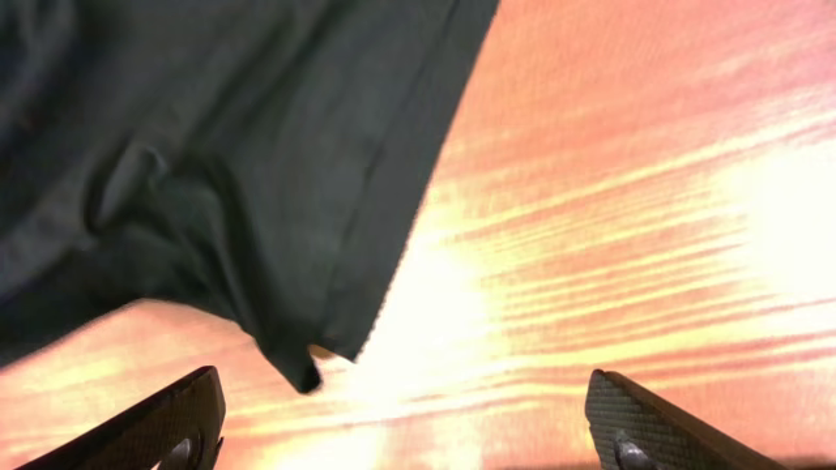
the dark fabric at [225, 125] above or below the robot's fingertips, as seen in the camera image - Above.
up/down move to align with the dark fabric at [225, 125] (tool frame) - Up 2.1 cm.
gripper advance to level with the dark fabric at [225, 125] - 20.7 cm.
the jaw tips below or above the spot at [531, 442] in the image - Above.
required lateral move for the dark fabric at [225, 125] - Left.
